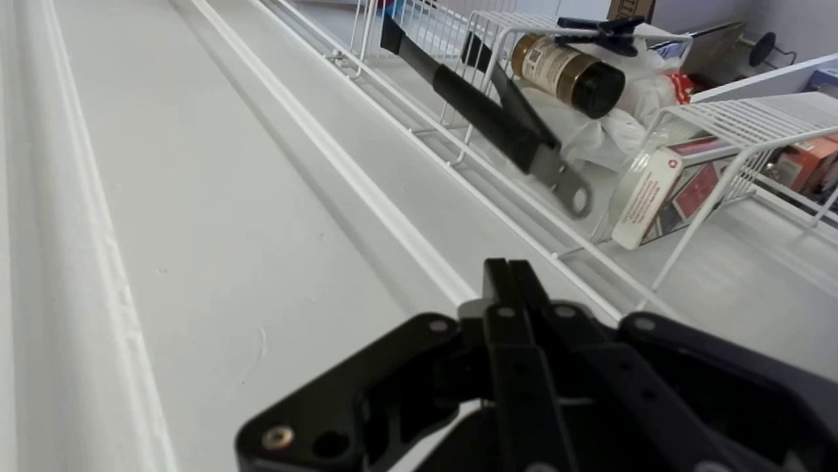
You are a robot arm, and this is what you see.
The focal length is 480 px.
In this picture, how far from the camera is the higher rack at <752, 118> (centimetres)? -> About 31.3 cm
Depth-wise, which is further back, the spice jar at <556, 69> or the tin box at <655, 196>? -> The spice jar
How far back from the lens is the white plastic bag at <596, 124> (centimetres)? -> About 42.7 cm
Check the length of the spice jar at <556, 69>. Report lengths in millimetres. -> About 108 mm
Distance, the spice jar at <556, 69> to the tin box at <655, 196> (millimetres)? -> About 186 mm
